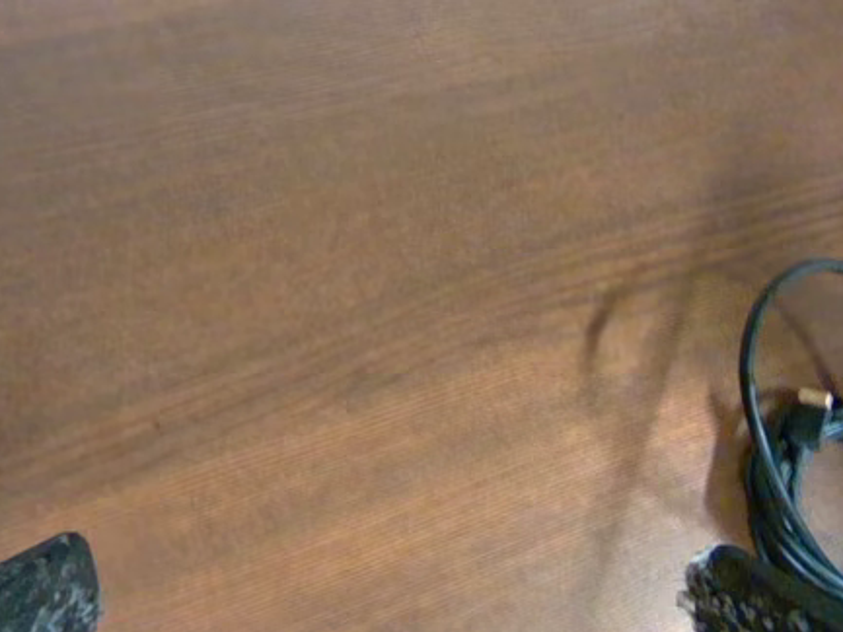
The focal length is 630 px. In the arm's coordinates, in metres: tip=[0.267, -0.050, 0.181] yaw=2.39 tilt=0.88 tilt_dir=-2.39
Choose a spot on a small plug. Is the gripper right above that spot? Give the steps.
Small plug: pixel (812, 409)
Spot straight below the gripper: (370, 611)
Error right in the image ≈ 0.205 m
Error up in the image ≈ 0.089 m
Image right, in the arm's axes = (cos(yaw), sin(yaw)) = (cos(2.39), sin(2.39)) = (-0.731, 0.683)
Image up, in the arm's axes = (-sin(yaw), cos(yaw)) = (-0.683, -0.731)
Move = error right × image right + error up × image up = 0.205 × (-0.731, 0.683) + 0.089 × (-0.683, -0.731) = (-0.211, 0.075) m
Goal = tip + move = (0.267, -0.050) + (-0.211, 0.075) = (0.056, 0.025) m
Length of the move = √((-0.211)² + 0.075²) = 0.224 m
Lined up (within 0.02 m)? 0.224 ≥ 0.02, so no
